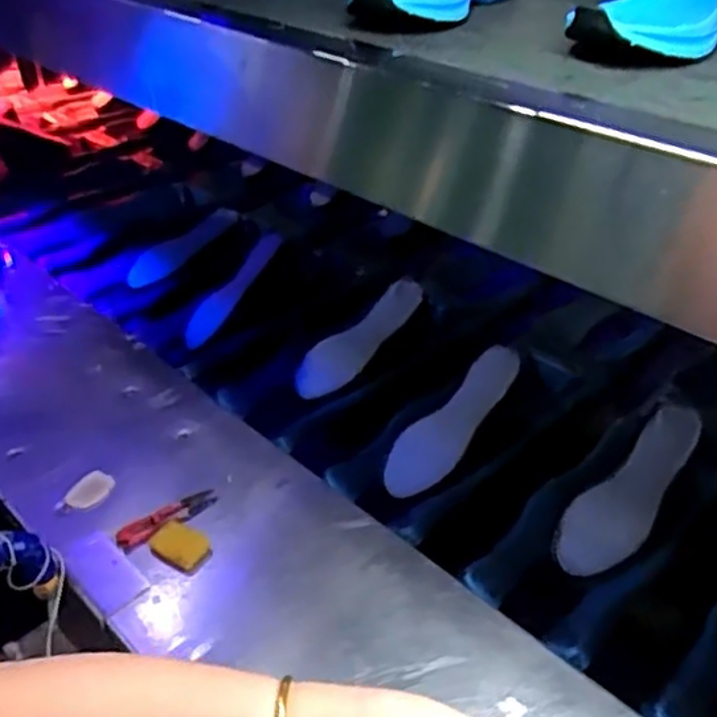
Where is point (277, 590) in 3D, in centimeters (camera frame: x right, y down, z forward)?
(-7.3, 20.7, 69.7)

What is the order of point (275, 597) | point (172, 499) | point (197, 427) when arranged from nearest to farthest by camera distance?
point (275, 597), point (172, 499), point (197, 427)

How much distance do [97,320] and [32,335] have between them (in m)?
0.083

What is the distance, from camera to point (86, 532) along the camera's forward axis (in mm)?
743

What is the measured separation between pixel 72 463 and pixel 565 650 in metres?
0.522

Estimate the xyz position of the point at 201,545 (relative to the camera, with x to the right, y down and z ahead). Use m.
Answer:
(-0.144, 0.172, 0.719)

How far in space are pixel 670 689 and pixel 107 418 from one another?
2.063 feet

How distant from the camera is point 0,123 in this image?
62.71 inches

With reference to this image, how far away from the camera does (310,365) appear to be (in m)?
1.009

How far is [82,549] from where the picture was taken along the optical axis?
0.728m

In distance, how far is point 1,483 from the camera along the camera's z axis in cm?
79.9

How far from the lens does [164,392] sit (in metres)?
0.919

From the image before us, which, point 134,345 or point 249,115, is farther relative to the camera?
point 134,345

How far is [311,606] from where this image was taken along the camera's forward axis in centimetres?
68.6

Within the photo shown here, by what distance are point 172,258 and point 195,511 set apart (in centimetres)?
57.1

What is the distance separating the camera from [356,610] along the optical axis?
2.225 feet

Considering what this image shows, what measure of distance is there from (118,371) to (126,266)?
1.067ft

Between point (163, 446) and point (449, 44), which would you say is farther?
point (163, 446)

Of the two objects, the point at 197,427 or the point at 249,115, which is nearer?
the point at 249,115

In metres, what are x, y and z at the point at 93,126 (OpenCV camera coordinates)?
(-0.618, -0.541, 1.796)

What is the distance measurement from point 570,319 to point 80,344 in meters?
0.678

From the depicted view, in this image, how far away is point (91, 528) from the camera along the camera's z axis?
748 millimetres

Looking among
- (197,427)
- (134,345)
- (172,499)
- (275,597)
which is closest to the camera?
(275,597)
